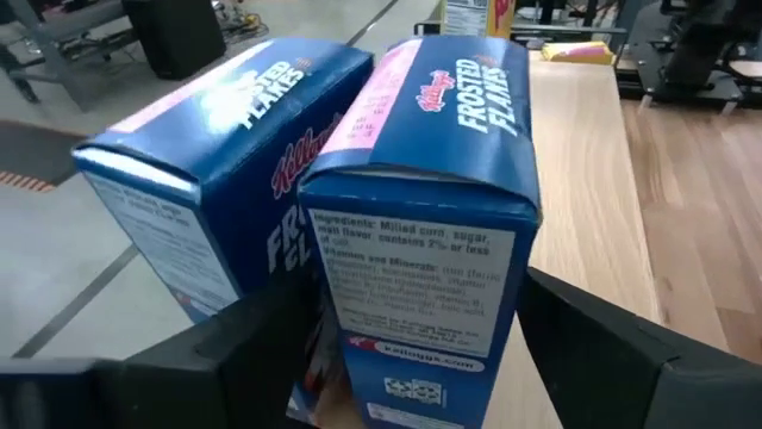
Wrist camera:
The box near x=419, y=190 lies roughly 2 inches from the fingertips.
